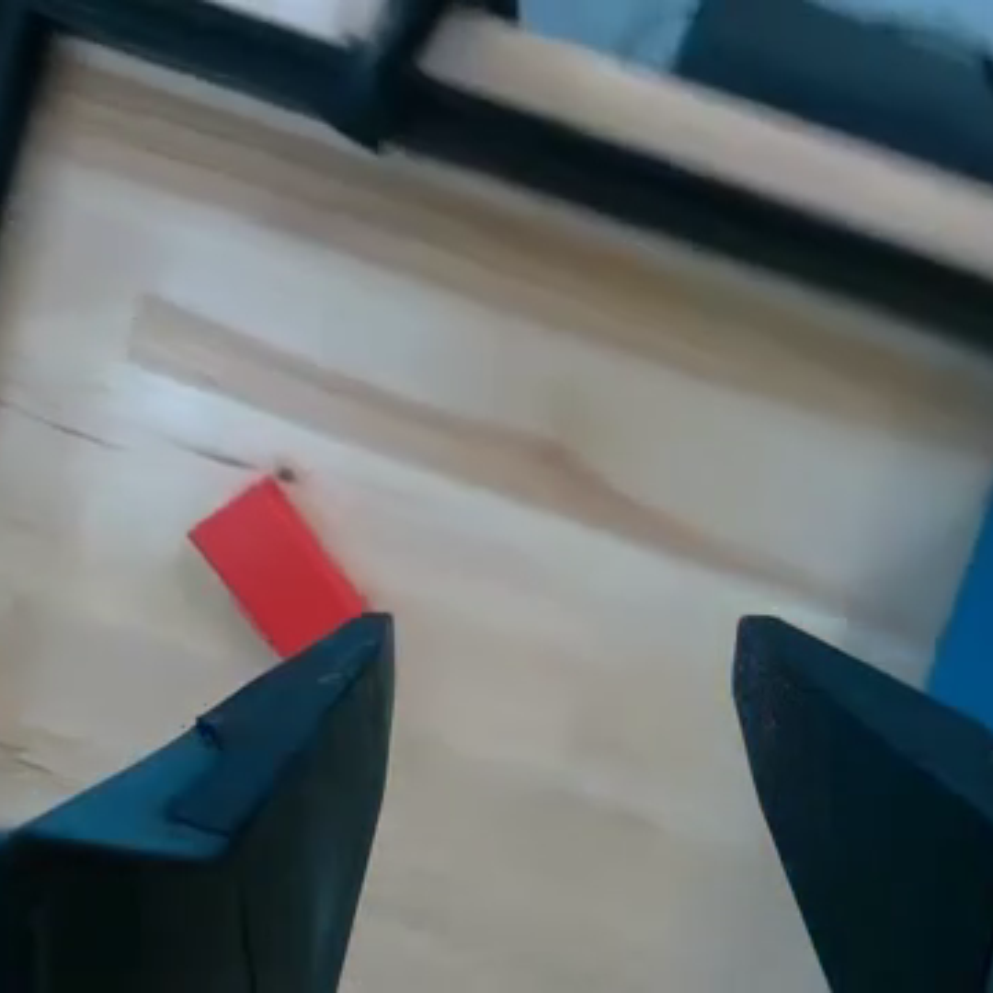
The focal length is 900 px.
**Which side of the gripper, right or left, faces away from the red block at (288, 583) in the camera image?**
right

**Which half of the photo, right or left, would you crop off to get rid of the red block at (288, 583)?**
left

